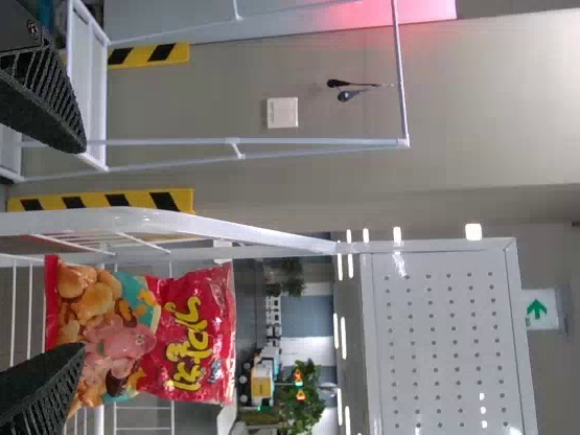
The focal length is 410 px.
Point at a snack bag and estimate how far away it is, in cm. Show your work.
Location: (158, 335)
Edge pixels: (46, 334), (234, 334)
Apparent size = 234 - 46 = 188 px
Physical size ~ 20.9 cm
Distance from the camera = focal length * physical size / apparent size = 410 * 20.9 / 188 = 45.6 cm
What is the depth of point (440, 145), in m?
1.517
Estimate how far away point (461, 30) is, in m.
1.565
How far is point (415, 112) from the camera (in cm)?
154.7
